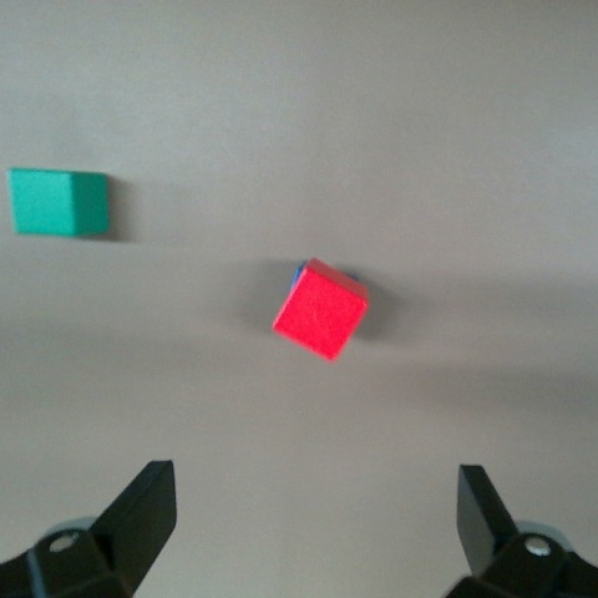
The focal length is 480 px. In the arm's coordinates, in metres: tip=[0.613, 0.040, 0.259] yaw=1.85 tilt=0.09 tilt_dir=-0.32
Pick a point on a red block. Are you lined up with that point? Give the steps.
Red block: pixel (327, 304)
Spot straight below the gripper: (348, 335)
Gap right in the image ≈ -0.014 m
Gap up in the image ≈ 0.023 m
Image right, in the arm's axes = (cos(yaw), sin(yaw)) = (cos(1.85), sin(1.85)) = (-0.276, 0.961)
Image up, in the arm's axes = (-sin(yaw), cos(yaw)) = (-0.961, -0.276)
Move = gap right * image right + gap up * image up = -0.014 * (-0.276, 0.961) + 0.023 * (-0.961, -0.276) = (-0.018, -0.020) m
Target = tip + move = (0.613, 0.040) + (-0.018, -0.020) = (0.595, 0.020) m
Length of the move = sqrt((-0.018)^2 + (-0.020)^2) = 0.027 m
Lined up (within 0.02 m)? 0.027 >= 0.02, so no
